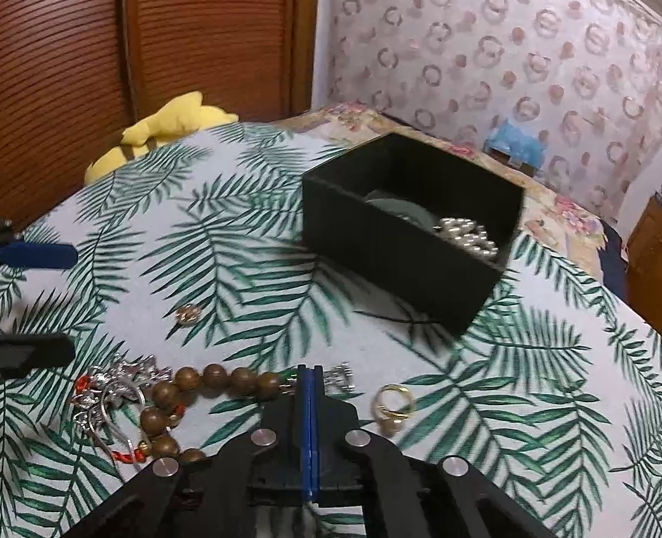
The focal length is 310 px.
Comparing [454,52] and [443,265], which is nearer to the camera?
[443,265]

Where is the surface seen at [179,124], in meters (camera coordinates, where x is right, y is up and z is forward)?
(-0.326, 0.331, 0.580)

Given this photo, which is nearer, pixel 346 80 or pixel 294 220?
pixel 294 220

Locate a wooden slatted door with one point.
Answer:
(59, 60)

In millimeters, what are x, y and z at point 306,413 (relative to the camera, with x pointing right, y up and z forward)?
(-7, -43, 86)

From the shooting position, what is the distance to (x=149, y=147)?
0.57m

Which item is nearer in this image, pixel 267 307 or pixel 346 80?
pixel 267 307

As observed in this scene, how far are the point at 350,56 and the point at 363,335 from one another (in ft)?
7.44

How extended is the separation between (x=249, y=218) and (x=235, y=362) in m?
0.13

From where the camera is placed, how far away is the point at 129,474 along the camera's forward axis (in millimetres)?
100

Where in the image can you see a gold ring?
(392,406)

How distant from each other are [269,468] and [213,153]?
13.82 inches

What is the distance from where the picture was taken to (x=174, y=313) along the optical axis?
6.71 inches

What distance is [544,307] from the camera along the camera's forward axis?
19.8 cm

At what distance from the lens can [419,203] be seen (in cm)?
26.9

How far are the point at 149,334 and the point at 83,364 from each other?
5.0cm

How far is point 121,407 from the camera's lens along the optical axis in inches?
4.87

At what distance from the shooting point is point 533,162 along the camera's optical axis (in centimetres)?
149.4

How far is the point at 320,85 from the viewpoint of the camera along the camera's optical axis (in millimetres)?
2094
